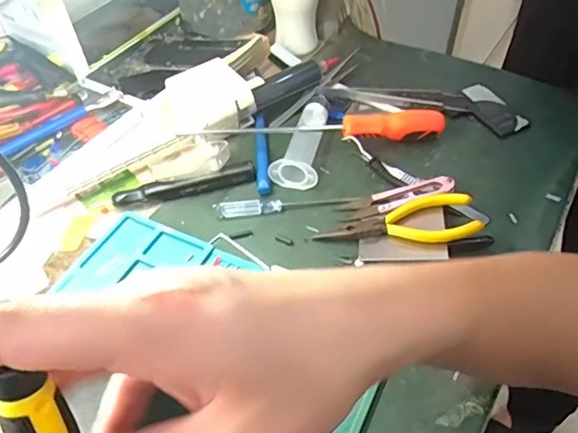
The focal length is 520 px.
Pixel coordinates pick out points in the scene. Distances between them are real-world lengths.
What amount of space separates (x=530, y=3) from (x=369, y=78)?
0.234m

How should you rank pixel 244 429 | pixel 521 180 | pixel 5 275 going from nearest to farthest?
pixel 244 429, pixel 5 275, pixel 521 180

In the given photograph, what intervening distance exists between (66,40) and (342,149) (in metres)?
0.309

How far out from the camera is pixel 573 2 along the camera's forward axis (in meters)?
0.518

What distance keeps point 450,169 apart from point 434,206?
2.55 inches

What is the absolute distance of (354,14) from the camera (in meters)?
0.621

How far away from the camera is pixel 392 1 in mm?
1286

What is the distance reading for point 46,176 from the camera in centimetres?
48.6

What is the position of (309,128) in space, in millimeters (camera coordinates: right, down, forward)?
(19, -84, 499)

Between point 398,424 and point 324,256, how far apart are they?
14.1 cm

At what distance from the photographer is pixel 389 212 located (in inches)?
16.80

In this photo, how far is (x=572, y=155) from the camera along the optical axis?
1.557 feet

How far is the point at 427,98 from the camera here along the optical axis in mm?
528

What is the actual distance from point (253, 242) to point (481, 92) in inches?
11.62

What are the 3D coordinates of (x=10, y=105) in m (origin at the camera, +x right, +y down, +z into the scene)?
(-0.269, -0.107, 0.515)

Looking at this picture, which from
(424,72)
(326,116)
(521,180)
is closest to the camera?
(521,180)

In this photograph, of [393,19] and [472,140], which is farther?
[393,19]

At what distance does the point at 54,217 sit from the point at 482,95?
43.0 cm

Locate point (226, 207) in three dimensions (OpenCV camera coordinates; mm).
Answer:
(-53, -7, 447)

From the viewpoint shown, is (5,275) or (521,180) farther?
(521,180)

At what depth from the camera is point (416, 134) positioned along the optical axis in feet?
1.588

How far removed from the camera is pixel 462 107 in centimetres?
52.6

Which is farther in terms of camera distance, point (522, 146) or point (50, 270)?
point (522, 146)
